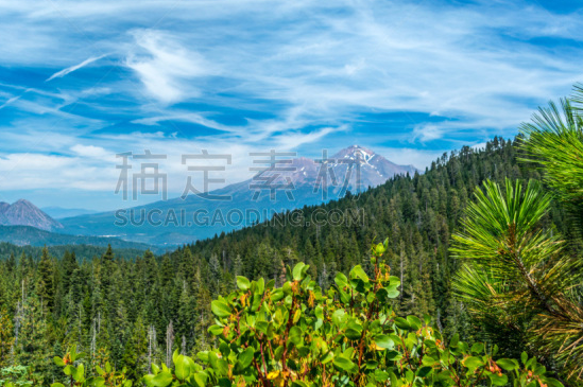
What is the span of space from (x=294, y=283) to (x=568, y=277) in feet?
8.66

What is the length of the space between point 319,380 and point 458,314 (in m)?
58.9

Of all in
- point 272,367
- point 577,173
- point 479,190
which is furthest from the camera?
point 479,190

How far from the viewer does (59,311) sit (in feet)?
221

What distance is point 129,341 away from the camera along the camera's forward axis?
4543cm

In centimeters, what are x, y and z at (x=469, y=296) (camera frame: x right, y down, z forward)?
(159, 94, 394)

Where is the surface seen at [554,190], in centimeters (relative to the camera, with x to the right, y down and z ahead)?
(211, -3, 363)

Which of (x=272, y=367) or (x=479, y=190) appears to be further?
(x=479, y=190)

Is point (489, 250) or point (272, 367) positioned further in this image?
point (489, 250)

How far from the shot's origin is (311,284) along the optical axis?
230 centimetres

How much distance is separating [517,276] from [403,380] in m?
1.86

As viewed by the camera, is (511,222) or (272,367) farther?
(511,222)

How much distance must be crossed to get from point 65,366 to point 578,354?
3549 millimetres

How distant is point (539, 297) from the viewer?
3.43m

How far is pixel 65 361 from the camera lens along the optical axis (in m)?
2.02

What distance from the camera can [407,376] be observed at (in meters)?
2.10

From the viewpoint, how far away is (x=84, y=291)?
2907 inches

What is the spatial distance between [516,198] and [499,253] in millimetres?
461

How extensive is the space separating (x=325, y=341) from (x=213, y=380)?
1.78ft

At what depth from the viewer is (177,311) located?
68.5 meters

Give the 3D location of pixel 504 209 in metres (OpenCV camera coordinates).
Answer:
(1.66, 0.13, 3.48)

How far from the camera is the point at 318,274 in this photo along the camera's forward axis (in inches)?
3186

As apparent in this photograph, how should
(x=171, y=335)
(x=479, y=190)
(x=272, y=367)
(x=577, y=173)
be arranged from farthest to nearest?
1. (x=171, y=335)
2. (x=479, y=190)
3. (x=577, y=173)
4. (x=272, y=367)
